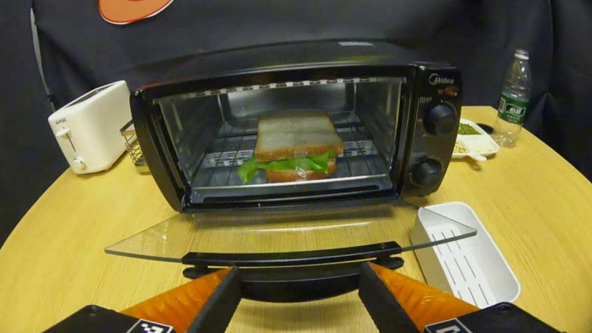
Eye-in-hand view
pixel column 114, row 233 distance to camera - 11 inches
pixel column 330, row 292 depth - 5 inches
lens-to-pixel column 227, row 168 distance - 13 inches
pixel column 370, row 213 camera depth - 12 inches
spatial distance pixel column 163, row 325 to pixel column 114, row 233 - 12 inches
